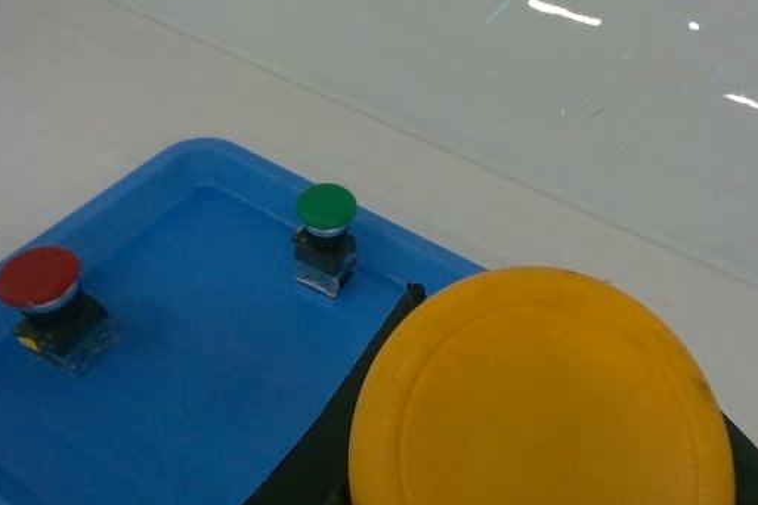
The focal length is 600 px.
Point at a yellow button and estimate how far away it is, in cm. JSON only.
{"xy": [543, 403], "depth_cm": 6.3}
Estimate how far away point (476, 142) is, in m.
0.57
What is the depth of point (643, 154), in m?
0.52
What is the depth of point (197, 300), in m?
0.40
